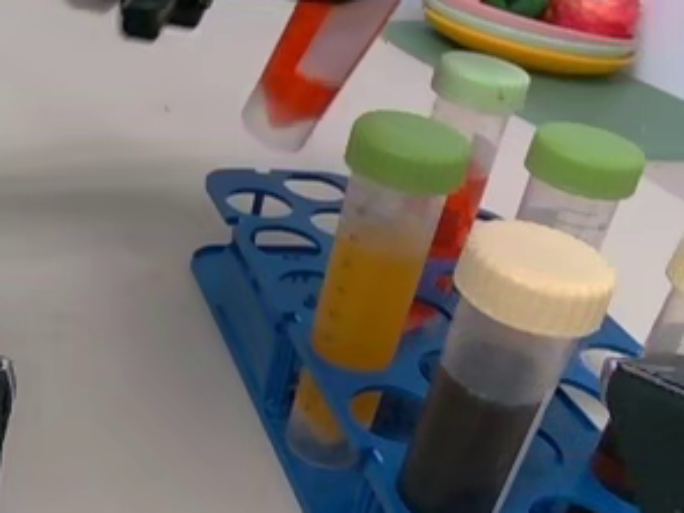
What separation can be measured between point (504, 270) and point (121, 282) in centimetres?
21.8

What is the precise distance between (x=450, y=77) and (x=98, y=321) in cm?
16.0

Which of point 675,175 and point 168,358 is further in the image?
point 675,175

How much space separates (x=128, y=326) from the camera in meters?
0.355

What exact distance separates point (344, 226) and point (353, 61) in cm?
7.5

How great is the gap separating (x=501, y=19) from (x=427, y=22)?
0.124 metres

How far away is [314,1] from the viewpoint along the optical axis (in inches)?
11.70

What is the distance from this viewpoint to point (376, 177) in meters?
0.260

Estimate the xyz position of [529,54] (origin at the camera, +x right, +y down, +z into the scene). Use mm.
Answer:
(157, -170, 822)

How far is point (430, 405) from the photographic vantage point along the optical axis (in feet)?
0.759

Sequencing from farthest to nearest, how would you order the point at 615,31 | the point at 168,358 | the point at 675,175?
1. the point at 615,31
2. the point at 675,175
3. the point at 168,358

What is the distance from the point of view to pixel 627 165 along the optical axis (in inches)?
11.60

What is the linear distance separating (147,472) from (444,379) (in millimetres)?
112

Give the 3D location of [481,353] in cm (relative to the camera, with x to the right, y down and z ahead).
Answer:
(3.2, 2.3, 21.5)

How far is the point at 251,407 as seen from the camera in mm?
328

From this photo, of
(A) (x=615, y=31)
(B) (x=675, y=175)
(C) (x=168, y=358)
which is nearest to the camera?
(C) (x=168, y=358)

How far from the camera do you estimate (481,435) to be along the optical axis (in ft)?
0.732

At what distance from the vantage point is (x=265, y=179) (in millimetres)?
397

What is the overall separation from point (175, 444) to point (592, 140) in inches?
6.48

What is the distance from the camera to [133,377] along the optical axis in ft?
1.074

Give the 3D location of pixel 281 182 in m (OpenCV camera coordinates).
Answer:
(-0.027, -0.032, 0.403)
